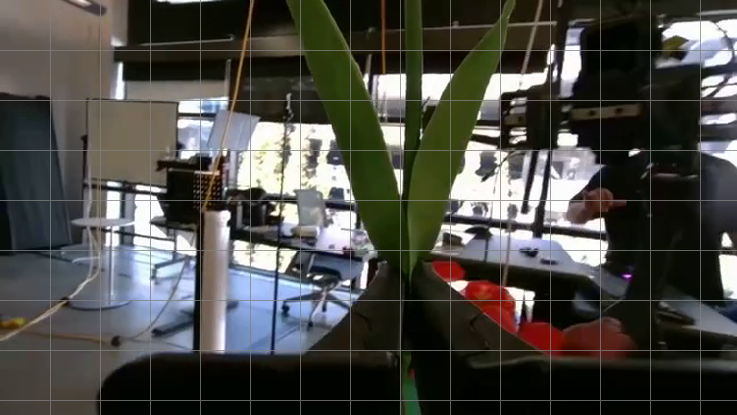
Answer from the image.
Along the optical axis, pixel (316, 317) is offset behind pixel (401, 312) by 2.91 meters.
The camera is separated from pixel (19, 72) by 3.75 meters.
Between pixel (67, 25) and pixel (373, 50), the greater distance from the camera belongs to pixel (67, 25).
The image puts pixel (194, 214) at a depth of 2.21 meters.
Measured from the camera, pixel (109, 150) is 3.63 meters away.
